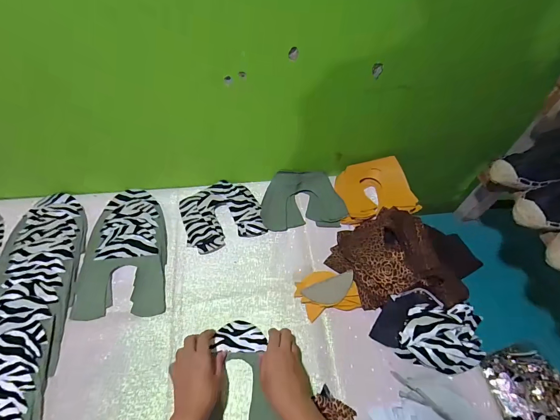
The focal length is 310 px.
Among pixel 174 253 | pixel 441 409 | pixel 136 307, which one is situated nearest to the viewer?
pixel 441 409

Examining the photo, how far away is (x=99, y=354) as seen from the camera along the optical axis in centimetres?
50.1

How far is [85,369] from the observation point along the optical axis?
1.596 feet

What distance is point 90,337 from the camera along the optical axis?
515 mm

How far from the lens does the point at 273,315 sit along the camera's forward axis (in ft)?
1.800

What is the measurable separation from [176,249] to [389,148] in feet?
1.764

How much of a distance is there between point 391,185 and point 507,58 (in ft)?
0.977

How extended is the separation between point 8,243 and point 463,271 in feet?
3.314

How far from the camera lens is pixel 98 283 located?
0.566 meters

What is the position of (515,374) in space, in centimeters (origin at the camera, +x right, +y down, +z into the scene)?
(44.9, 31.4, 58.5)

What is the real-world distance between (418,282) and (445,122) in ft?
1.185

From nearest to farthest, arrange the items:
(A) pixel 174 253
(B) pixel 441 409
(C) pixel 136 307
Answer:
(B) pixel 441 409, (C) pixel 136 307, (A) pixel 174 253

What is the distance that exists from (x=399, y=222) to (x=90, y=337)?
0.602 metres

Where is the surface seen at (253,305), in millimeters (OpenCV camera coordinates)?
(-49, 175, 562)

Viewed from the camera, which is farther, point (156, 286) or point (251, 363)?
point (156, 286)

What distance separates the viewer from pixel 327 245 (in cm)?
63.3

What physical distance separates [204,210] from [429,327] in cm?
47.9

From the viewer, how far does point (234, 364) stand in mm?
503

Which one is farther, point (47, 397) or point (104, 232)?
point (104, 232)

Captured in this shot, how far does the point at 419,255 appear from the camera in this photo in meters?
0.577

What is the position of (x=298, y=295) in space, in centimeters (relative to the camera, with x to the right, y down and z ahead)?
(3.5, 16.0, 56.7)

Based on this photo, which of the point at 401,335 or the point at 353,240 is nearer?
the point at 401,335

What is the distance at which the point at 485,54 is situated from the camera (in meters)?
0.561
